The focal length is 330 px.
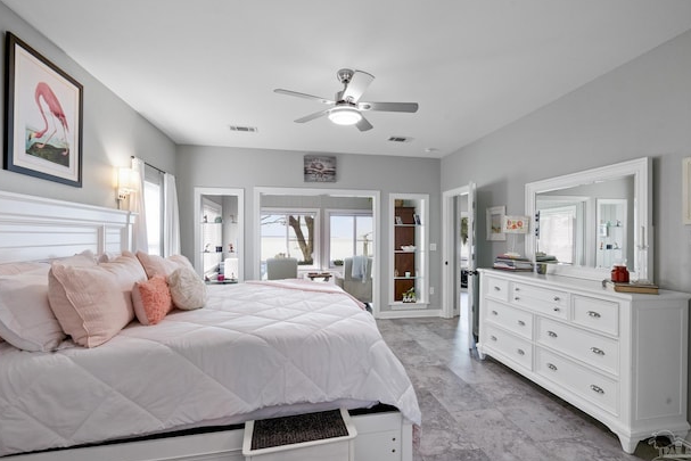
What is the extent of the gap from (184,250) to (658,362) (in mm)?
5210

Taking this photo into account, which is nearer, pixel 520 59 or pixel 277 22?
pixel 277 22

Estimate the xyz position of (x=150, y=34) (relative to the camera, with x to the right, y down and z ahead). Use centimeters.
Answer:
(-130, -131, 219)

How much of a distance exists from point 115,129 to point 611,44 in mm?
4165

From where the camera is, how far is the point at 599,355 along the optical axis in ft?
7.53

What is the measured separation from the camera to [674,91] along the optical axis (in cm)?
219

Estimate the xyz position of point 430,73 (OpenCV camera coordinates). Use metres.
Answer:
(0.70, -1.29, 2.67)

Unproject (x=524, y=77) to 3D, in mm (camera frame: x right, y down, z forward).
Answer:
(1503, -1283, 2738)

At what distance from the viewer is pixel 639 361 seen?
207cm

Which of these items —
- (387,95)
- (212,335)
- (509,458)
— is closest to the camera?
(212,335)

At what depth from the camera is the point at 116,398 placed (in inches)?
59.4

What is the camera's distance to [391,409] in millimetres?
1783

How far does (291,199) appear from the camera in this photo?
7510 mm

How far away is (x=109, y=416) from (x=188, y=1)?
2.18 metres

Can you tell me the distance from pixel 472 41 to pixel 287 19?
1245 millimetres

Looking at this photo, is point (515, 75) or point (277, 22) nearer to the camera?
point (277, 22)

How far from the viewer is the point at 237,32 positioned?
2.16 meters

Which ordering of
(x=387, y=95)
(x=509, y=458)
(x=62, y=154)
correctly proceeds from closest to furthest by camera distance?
1. (x=509, y=458)
2. (x=62, y=154)
3. (x=387, y=95)

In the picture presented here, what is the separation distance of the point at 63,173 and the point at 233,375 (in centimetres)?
204

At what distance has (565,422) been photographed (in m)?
2.42

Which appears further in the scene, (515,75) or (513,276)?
(513,276)

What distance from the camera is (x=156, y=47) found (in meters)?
2.34

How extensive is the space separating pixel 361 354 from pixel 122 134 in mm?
3196
